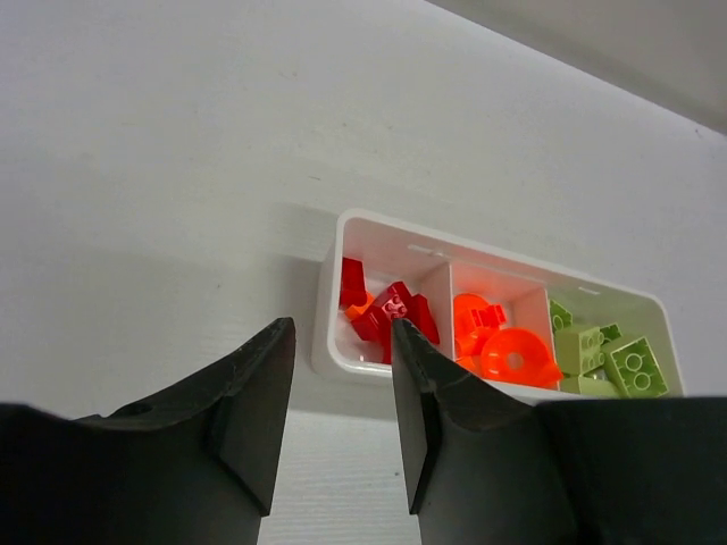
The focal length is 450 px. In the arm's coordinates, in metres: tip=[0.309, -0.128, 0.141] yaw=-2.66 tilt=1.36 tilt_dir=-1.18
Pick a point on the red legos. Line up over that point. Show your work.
Red legos: pixel (383, 310)
Going straight down, the gripper lands at: (265, 400)
Gap right in the image ≈ 0.066 m
Gap up in the image ≈ 0.058 m
Image right, in the arm's axes = (cos(yaw), sin(yaw)) = (cos(-2.66), sin(-2.66)) = (-0.886, -0.463)
Image up, in the arm's axes = (-sin(yaw), cos(yaw)) = (0.463, -0.886)
Move = gap right * image right + gap up * image up = 0.066 * (-0.886, -0.463) + 0.058 * (0.463, -0.886) = (-0.032, -0.082) m
Target = tip + move = (0.309, -0.128) + (-0.032, -0.082) = (0.277, -0.210) m
Distance to move = sqrt((-0.032)^2 + (-0.082)^2) = 0.088 m
Lined up to begin with (within 0.02 m)? 0.088 >= 0.02, so no
